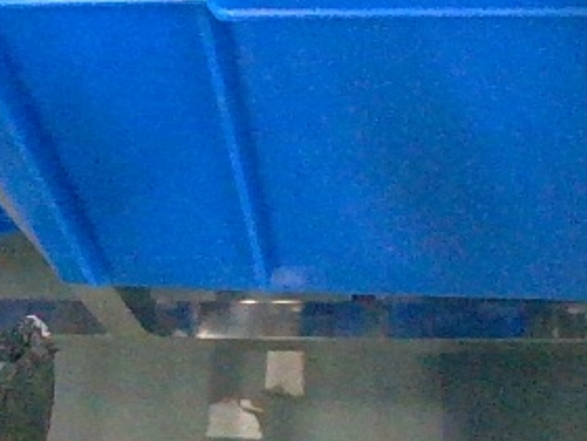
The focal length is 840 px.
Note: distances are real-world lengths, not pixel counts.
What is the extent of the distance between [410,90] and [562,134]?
0.047 meters

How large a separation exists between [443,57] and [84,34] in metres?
0.095

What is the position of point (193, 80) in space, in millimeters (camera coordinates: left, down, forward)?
(27, -39, 230)

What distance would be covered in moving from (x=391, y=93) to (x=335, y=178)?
4.3 cm

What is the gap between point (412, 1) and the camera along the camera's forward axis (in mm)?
185

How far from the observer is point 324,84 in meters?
0.225

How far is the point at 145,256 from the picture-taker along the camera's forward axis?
0.313 meters

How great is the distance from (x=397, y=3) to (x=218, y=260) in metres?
0.148

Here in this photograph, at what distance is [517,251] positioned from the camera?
0.283 meters

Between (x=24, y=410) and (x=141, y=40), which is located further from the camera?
(x=141, y=40)

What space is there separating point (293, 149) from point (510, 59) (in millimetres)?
71

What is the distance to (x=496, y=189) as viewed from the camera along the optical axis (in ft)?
0.837

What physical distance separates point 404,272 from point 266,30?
123 millimetres

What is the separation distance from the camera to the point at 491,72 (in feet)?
0.702

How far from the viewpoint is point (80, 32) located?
21.9 centimetres

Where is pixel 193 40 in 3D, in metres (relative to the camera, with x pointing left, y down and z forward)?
(0.026, -0.047, 0.216)

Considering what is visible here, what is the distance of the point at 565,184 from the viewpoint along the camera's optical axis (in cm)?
25.1

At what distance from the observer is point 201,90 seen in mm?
233

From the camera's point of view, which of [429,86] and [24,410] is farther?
[429,86]

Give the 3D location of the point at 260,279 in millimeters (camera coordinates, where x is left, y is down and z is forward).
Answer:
(12, 21, 309)
